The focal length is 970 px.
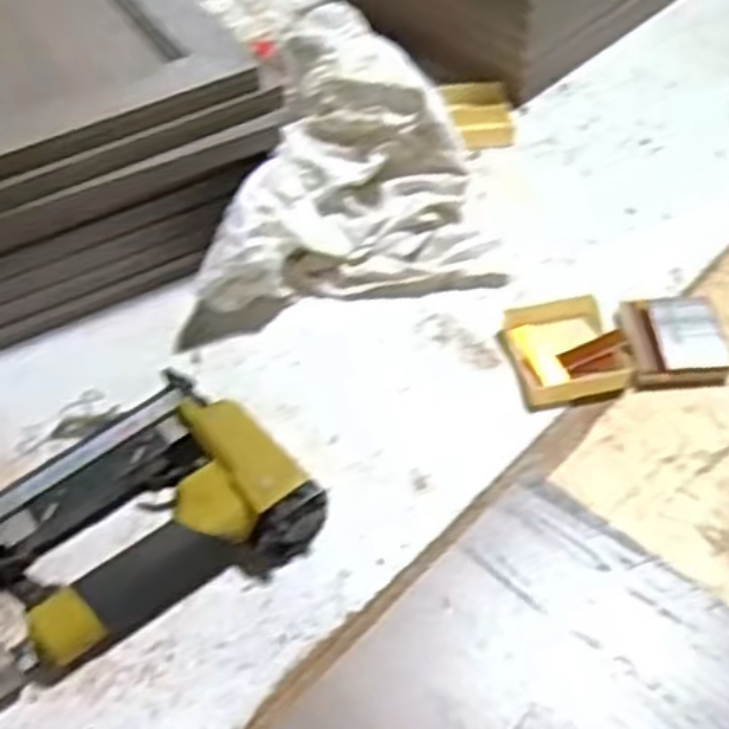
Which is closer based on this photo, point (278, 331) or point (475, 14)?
point (278, 331)

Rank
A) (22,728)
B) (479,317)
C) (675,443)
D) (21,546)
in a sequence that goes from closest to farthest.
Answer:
1. (22,728)
2. (21,546)
3. (675,443)
4. (479,317)

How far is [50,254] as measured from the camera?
66.2cm

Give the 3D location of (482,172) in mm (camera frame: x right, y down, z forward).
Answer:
(95, -155, 782)

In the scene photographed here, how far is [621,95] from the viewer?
0.849 m

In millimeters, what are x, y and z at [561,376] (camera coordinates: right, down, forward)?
(132, 8, 646)

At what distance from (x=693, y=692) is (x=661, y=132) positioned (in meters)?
0.485

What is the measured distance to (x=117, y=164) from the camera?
25.69 inches

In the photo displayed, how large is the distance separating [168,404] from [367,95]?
274mm

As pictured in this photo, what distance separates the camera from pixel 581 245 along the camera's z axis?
2.404 feet

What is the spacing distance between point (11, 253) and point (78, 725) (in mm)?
300

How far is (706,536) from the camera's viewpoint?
57.9 centimetres

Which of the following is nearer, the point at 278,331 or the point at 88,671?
the point at 88,671

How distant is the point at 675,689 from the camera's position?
518 mm

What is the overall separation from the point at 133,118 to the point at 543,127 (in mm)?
353

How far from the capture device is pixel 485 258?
0.718 metres

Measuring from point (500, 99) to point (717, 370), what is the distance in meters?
0.324

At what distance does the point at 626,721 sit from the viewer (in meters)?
0.505

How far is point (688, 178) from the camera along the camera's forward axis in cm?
78.8

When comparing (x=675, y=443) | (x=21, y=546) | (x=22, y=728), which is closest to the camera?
(x=22, y=728)

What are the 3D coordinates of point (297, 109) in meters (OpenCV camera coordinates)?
(-0.049, -0.189, 0.723)

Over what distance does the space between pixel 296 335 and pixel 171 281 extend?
110 millimetres

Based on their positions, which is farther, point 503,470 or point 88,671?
point 503,470
